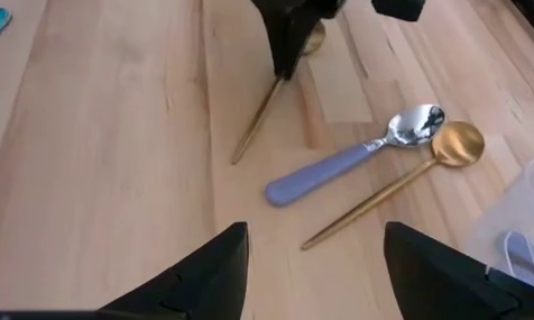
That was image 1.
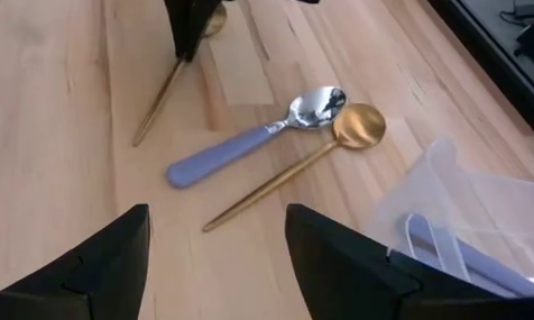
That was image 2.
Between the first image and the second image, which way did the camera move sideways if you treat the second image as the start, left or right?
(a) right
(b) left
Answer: (b) left
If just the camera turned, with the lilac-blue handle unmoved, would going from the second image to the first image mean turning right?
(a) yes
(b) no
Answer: (b) no
